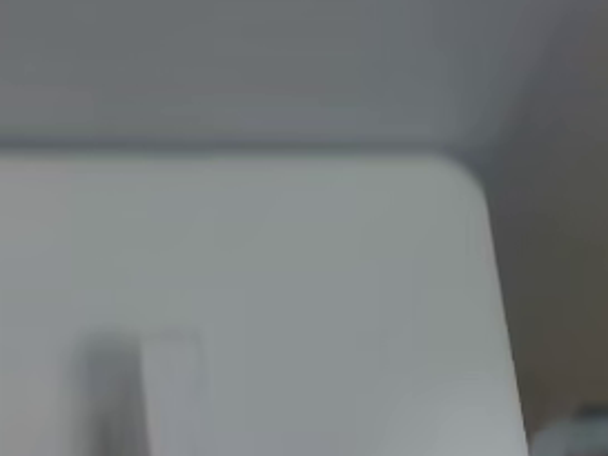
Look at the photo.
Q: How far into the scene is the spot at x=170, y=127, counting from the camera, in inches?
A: I'd estimate 27.3 inches.
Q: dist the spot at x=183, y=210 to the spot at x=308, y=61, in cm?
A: 9.7 centimetres or so.
